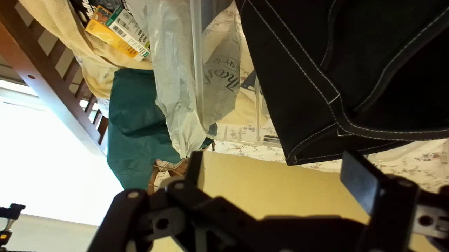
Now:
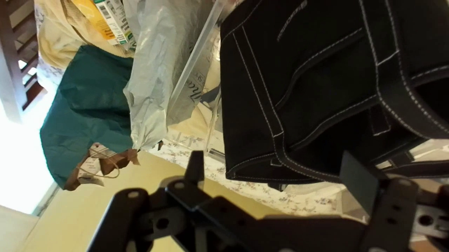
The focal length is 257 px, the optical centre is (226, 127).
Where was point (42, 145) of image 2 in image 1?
[114, 173]
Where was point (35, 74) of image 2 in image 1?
[98, 109]
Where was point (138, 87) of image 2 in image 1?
[166, 95]
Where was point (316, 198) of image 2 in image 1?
[416, 156]
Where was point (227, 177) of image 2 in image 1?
[288, 163]
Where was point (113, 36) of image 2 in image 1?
[136, 52]
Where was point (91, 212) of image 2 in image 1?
hidden
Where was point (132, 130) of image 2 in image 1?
[172, 140]
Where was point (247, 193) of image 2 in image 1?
[328, 168]
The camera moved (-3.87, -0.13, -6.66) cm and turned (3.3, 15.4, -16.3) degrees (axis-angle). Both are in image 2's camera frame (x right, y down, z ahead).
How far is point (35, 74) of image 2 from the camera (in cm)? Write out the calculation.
In image 1: (98, 109)
Lens distortion: small
Corrected for the turn = (98, 109) rotated by (-3.3, -15.4, 16.3) degrees = (9, 69)
Parallax in x = 9 - 35 = -26 px
Pixels from centre = 9 - 226 = -217 px
Depth = (focal length × move right - pixels from centre × move ahead) / parallax = (257 × (-3.87) - (-217) × (-6.66)) / (-26) = (-994.59 - 1445.22) / (-26) = -2439.81 / (-26) = 93.8 cm
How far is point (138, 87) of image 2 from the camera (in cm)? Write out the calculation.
In image 1: (166, 95)
Lens distortion: small
Corrected for the turn = (166, 95) rotated by (-3.3, -15.4, 16.3) degrees = (99, 80)
Parallax in x = 99 - 138 = -39 px
Pixels from centre = 99 - 226 = -127 px
Depth = (focal length × move right - pixels from centre × move ahead) / parallax = (257 × (-3.87) - (-127) × (-6.66)) / (-39) = (-994.59 - 845.82) / (-39) = -1840.41 / (-39) = 47.2 cm
